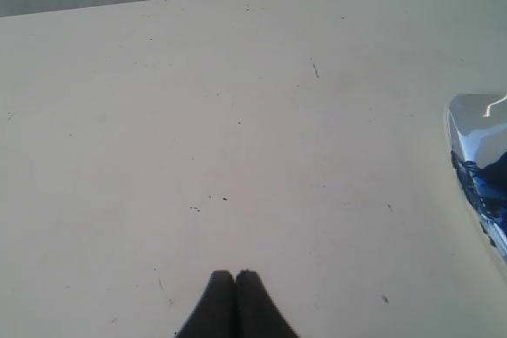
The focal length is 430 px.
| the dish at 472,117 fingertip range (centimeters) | 30.3 |
